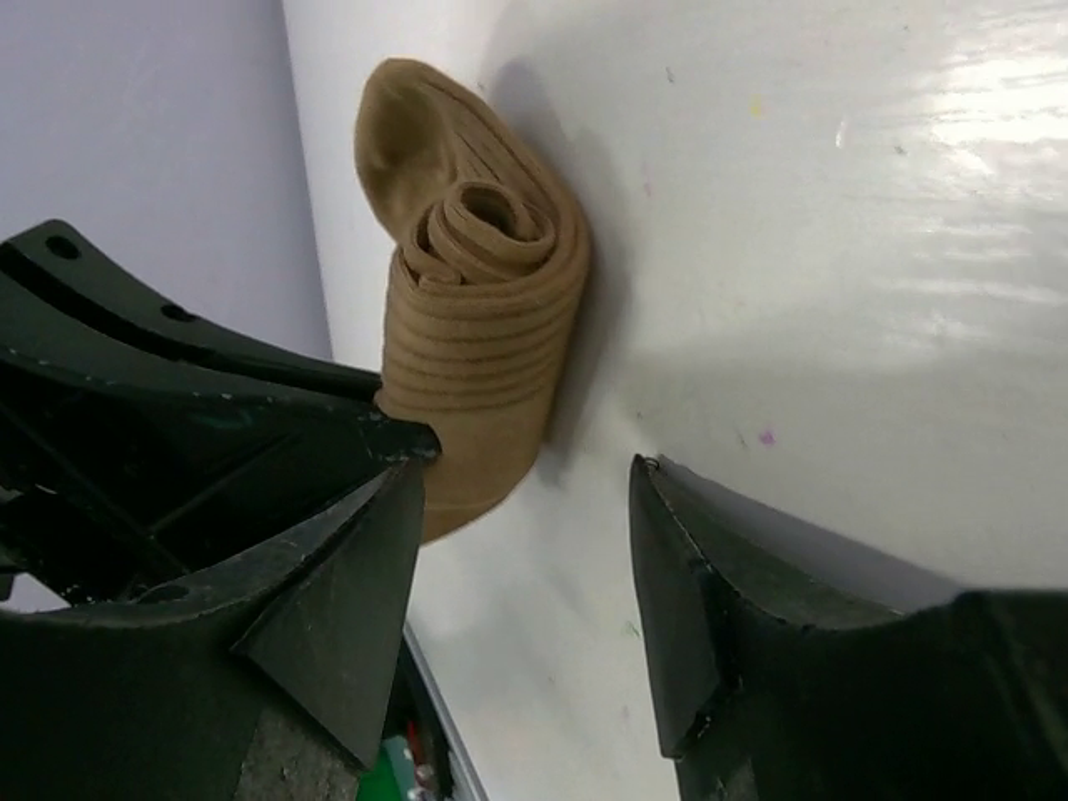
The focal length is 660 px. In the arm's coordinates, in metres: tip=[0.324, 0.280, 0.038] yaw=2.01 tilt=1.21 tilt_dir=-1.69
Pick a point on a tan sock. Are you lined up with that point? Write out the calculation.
Tan sock: at (488, 229)
Spot straight below the gripper: (623, 458)
Error right in the image ≈ -0.020 m
Error up in the image ≈ 0.054 m
Image right, in the arm's axes = (cos(yaw), sin(yaw)) = (cos(2.01), sin(2.01)) = (-0.425, 0.905)
Image up, in the arm's axes = (-sin(yaw), cos(yaw)) = (-0.905, -0.425)
Move = error right × image right + error up × image up = -0.020 × (-0.425, 0.905) + 0.054 × (-0.905, -0.425) = (-0.040, -0.041) m
New position = tip + move = (0.324, 0.280) + (-0.040, -0.041) = (0.284, 0.239) m
Distance to move = √((-0.040)² + (-0.041)²) = 0.057 m
Lined up (within 0.02 m)? 0.057 ≥ 0.02, so no
